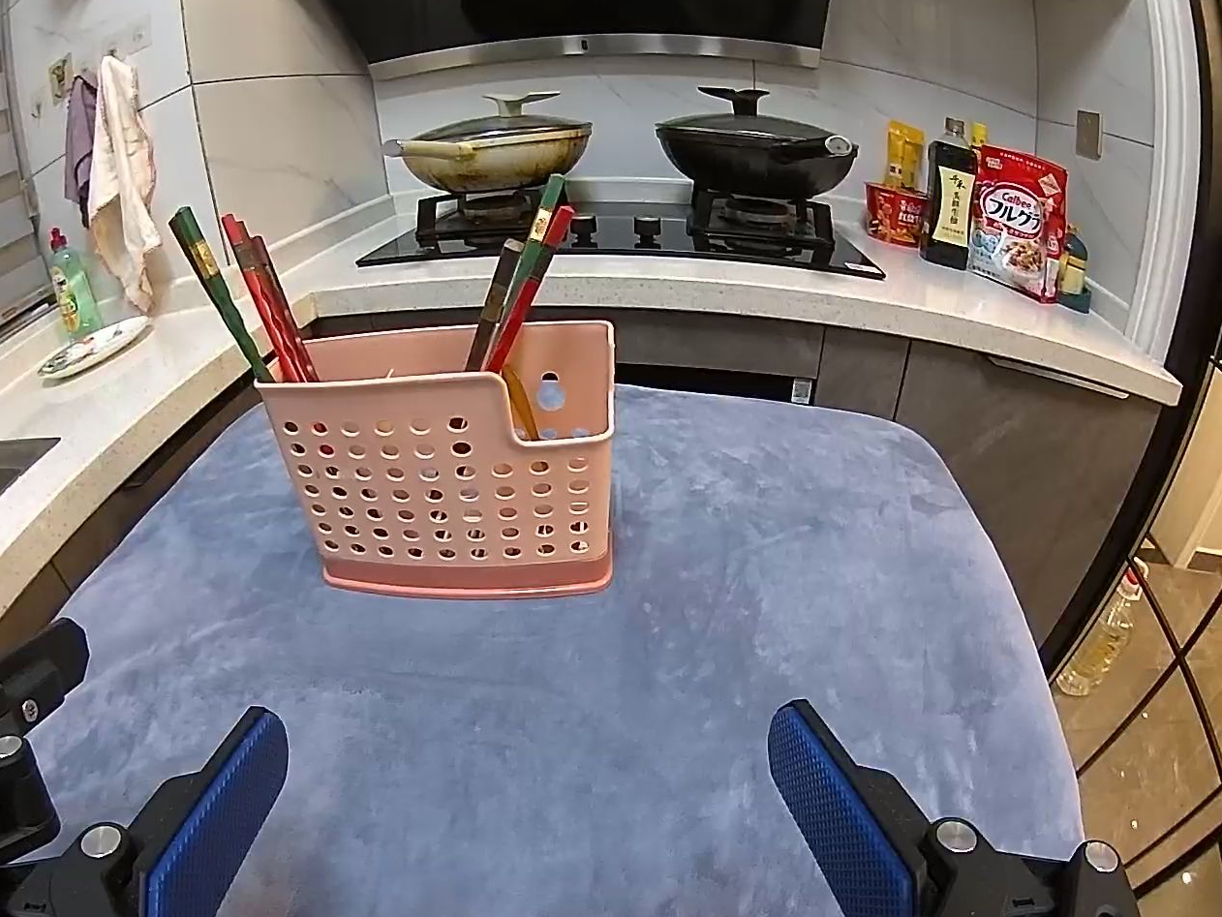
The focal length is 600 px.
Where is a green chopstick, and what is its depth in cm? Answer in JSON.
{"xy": [184, 225], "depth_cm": 21.9}
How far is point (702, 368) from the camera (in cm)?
70.5
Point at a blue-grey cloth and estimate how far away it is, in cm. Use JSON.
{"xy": [528, 902], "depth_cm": 21.9}
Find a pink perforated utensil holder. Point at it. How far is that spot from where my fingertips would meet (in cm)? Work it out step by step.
Where the fingertips would meet: at (534, 712), depth: about 12.9 cm
Pink perforated utensil holder: at (410, 466), depth: about 29.9 cm
Ahead = object depth - fingertip depth = 29.9 - 12.9 = 17.0 cm
Right of the fingertips: about -6.2 cm
Down from the fingertips: about -7.7 cm
Total distance = sqrt(ahead^2 + right^2 + down^2) = sqrt(17.0^2 + (-6.2)^2 + (-7.7)^2) = 19.7 cm
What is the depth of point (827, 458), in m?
0.438
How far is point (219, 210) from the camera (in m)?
0.677
